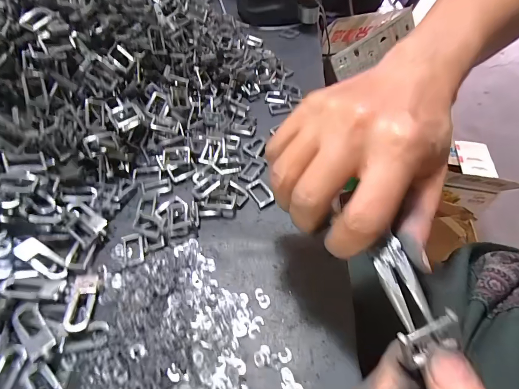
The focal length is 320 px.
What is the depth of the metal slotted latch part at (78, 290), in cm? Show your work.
Opposite edges: (89, 273), (72, 333)
Actual size ≈ 4.1 cm
Size in the image = √((89 - 72)² + (333 - 273)²) = 62 px
Depth = focal length · actual size / size in the image = 320 · 4.1 / 62 = 21.2 cm
